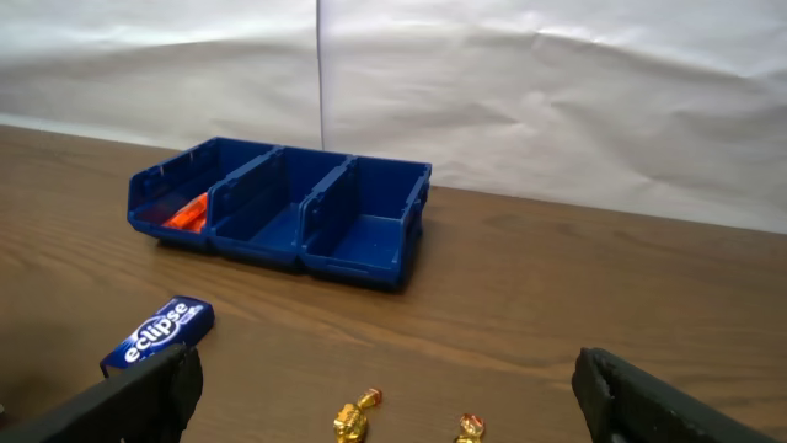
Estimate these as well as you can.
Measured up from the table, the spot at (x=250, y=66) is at 16 cm.
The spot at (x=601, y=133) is 11 cm above the table.
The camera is 25 cm above the table.
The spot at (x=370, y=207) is 2 cm above the table.
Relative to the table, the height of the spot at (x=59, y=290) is 0 cm.
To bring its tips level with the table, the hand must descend 17 cm.
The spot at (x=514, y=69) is 18 cm above the table.
